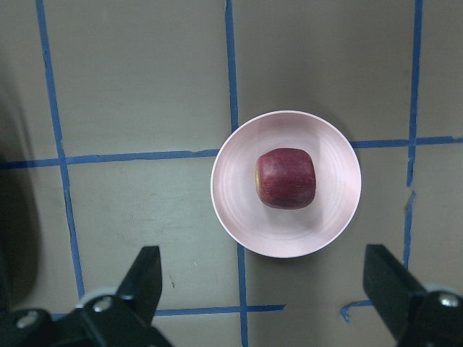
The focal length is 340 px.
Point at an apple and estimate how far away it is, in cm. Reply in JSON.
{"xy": [285, 173], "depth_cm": 38.6}
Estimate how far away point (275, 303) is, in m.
0.508
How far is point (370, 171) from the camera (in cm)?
46.9
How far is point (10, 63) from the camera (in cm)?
44.1
